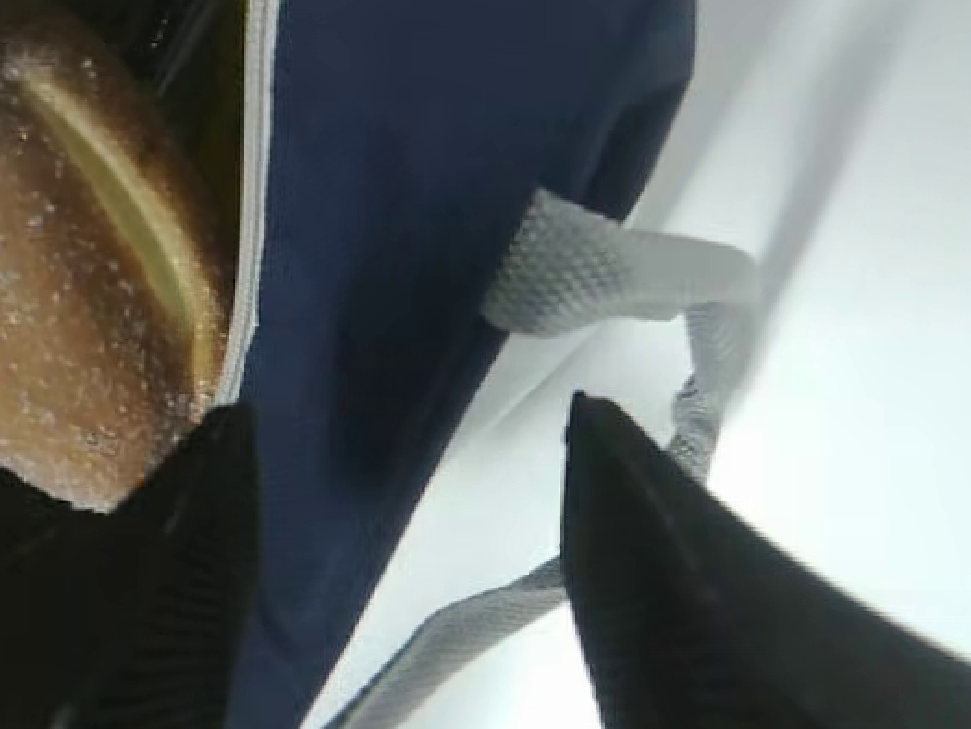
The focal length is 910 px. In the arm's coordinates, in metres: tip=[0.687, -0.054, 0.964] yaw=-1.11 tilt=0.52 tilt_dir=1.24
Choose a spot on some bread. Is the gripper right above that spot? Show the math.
Bread: at (50, 276)
Where the gripper would land: (609, 319)
Error right in the image ≈ -0.063 m
Error up in the image ≈ 0.024 m
Image right, in the arm's axes = (cos(yaw), sin(yaw)) = (cos(-1.11), sin(-1.11)) = (0.445, -0.896)
Image up, in the arm's axes = (-sin(yaw), cos(yaw)) = (0.896, 0.445)
Move = error right × image right + error up × image up = -0.063 × (0.445, -0.896) + 0.024 × (0.896, 0.445) = (-0.007, 0.067) m
Goal = tip + move = (0.687, -0.054) + (-0.007, 0.067) = (0.680, 0.013) m
Length of the move = √((-0.007)² + 0.067²) = 0.067 m
Lined up (within 0.02 m)? 0.067 ≥ 0.02, so no
